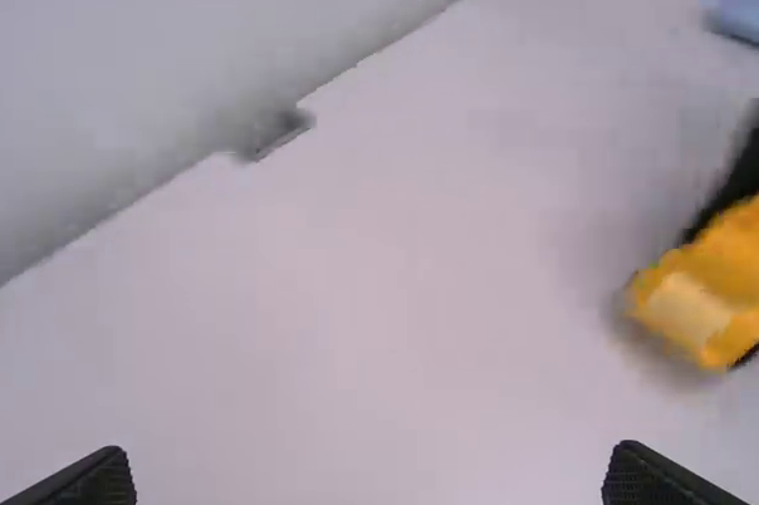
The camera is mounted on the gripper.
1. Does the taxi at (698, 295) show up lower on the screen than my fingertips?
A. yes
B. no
B
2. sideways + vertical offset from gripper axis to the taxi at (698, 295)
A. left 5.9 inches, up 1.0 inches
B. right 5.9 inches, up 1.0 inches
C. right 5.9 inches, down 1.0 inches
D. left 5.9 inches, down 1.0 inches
C
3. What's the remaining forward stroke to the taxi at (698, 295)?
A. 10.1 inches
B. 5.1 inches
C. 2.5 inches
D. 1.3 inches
B
